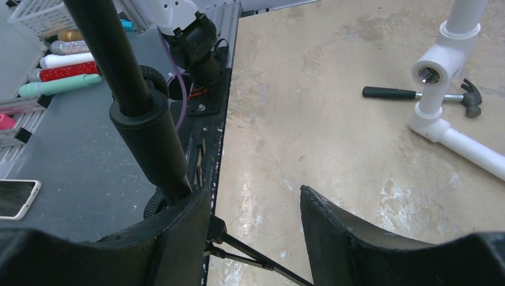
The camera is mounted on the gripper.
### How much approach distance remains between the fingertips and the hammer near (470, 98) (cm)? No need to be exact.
Along the tool axis, the hammer near (470, 98) sits beyond the tool tip by 23 centimetres.

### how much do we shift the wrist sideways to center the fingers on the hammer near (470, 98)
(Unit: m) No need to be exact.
The horizontal offset in the image from the tool tip to the hammer near (470, 98) is 0.32 metres to the right.

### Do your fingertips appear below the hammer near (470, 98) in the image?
Yes.

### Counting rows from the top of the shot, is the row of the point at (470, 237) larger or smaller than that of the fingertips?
The row number is larger for the point at (470, 237).

